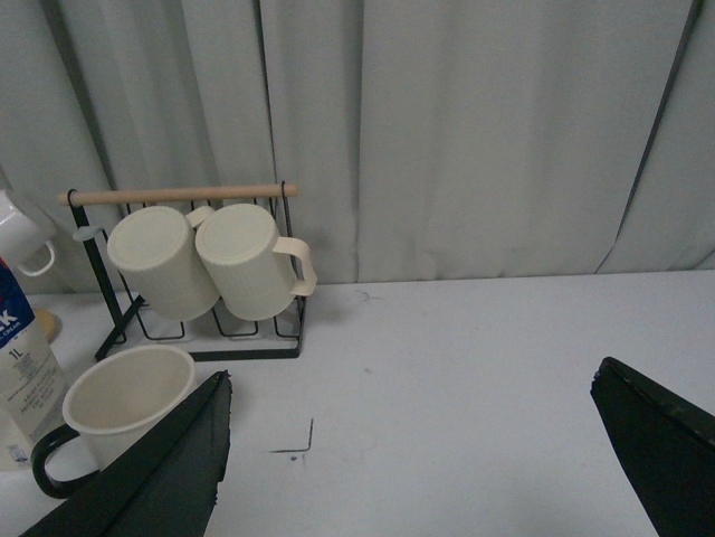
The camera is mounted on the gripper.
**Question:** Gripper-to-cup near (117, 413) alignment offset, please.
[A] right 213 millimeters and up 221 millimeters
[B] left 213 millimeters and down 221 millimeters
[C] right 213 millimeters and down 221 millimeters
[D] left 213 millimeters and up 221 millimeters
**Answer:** [B]

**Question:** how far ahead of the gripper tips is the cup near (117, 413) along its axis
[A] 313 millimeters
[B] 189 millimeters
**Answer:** [B]

